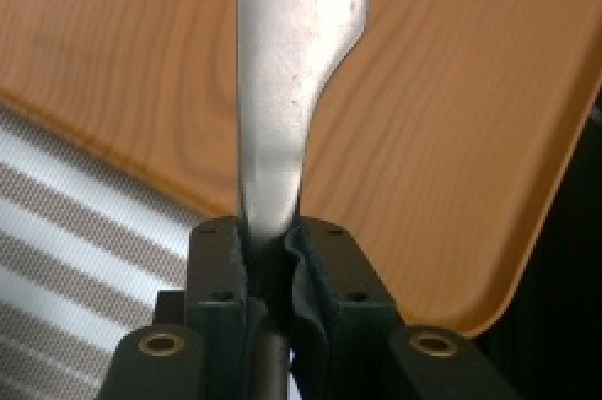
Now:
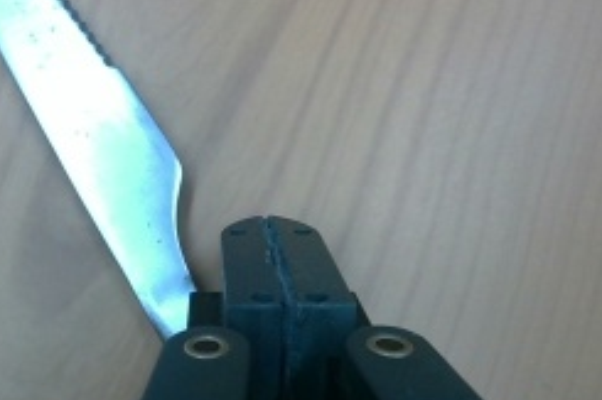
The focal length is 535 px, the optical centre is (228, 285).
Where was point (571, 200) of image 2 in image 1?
[500, 33]
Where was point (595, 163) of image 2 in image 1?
[512, 20]
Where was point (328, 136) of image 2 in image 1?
out of view
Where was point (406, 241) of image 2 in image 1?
[428, 32]
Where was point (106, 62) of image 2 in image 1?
out of view
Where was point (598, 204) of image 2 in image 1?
[510, 39]
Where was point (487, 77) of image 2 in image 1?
out of view
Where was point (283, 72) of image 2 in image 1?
out of view
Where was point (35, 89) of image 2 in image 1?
out of view
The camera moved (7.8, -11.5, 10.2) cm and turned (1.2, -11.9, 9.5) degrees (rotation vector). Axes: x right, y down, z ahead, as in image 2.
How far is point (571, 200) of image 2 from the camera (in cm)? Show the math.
Match in image 1: (500, 33)
Lens distortion: small
Corrected for the turn = (500, 33) rotated by (-1.2, 11.9, -9.5) degrees = (600, -42)
Disparity in y = -42 - 200 = -242 px
Pixels from centre = -42 - 285 = -327 px
Depth = (focal length * move down - pixels from centre * move ahead) / disparity = (535 * (-11.5) - (-327) * 10.2) / (-242) = (-6152.5 - (-3335.4)) / (-242) = -2817.1 / (-242) = 11.6 cm
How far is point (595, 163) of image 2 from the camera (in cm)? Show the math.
Match in image 1: (512, 20)
Lens distortion: small
Corrected for the turn = (512, 20) rotated by (-1.2, 11.9, -9.5) degrees = (613, -60)
Disparity in y = -60 - 163 = -223 px
Pixels from centre = -60 - 285 = -345 px
Depth = (focal length * move down - pixels from centre * move ahead) / disparity = (535 * (-11.5) - (-345) * 10.2) / (-223) = (-6152.5 - (-3519)) / (-223) = -2633.5 / (-223) = 11.8 cm
